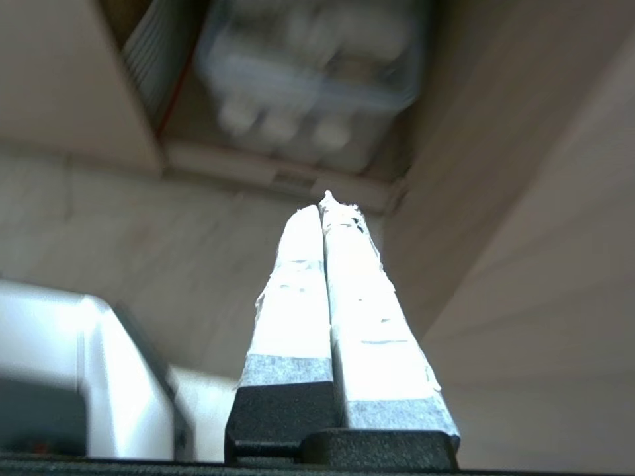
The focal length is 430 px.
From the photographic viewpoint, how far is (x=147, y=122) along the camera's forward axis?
0.627m

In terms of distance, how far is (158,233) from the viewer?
785 millimetres

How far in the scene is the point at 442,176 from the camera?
1.685 feet

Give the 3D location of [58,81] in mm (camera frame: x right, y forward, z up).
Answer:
(-357, 559, 216)

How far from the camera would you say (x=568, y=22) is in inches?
12.17

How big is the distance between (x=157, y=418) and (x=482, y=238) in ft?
1.251

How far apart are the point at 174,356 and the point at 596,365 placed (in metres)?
0.624

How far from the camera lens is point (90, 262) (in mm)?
749

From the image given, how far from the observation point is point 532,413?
0.300 meters

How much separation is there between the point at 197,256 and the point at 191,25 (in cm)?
44.4

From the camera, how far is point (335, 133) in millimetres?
670

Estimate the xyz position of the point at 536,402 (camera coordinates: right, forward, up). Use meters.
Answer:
(0.149, 0.299, -0.113)

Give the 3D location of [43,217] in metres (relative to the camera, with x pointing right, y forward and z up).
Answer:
(-0.520, 0.768, 0.039)

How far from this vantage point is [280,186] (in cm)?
77.4

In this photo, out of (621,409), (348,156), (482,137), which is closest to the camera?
(621,409)

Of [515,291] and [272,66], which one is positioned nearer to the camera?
[515,291]

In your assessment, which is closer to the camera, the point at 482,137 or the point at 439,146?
the point at 482,137

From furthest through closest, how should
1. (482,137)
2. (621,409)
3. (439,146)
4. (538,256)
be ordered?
(439,146) → (482,137) → (538,256) → (621,409)

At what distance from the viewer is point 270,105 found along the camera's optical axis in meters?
0.629

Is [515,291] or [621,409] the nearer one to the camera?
[621,409]

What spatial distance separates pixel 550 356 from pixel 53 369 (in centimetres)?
47.9

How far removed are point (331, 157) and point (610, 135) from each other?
499mm

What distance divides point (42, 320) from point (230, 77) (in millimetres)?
391
